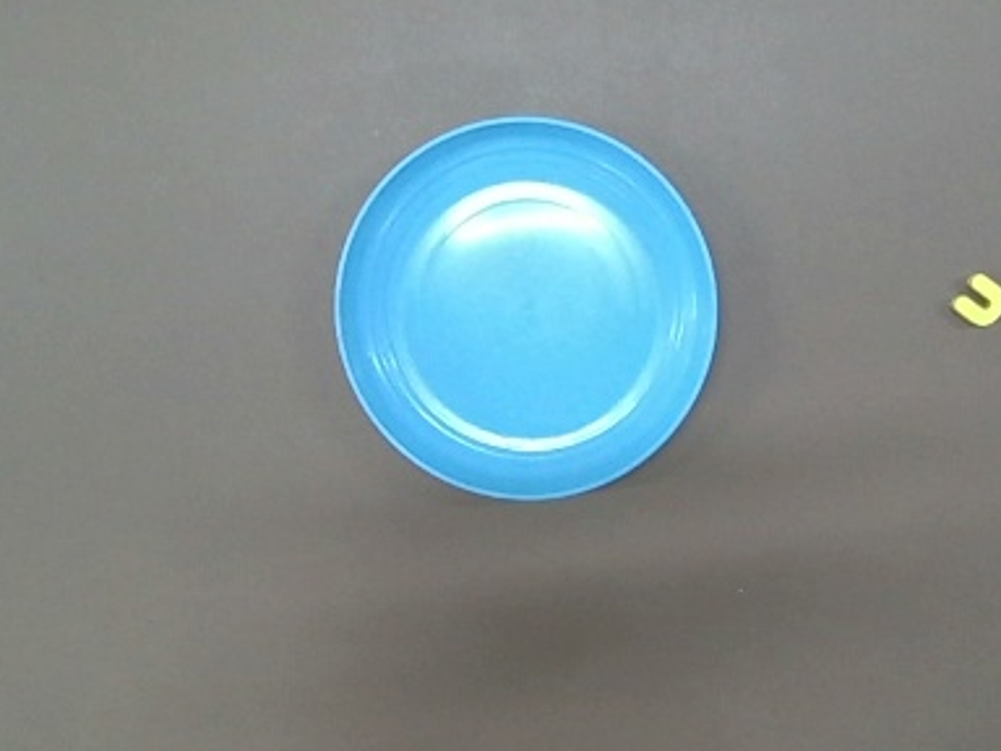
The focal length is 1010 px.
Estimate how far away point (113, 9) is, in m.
0.523
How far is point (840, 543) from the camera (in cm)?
56.0
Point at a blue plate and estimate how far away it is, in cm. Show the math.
Location: (527, 282)
Endpoints: (526, 118), (526, 499)
Span in pixels = 499 − 118 = 381 px
Physical span ≈ 19.6 cm
Distance from the camera = focal length × physical span ÷ span in pixels = 1010 × 19.6 ÷ 381 = 52.0 cm
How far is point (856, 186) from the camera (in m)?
0.532
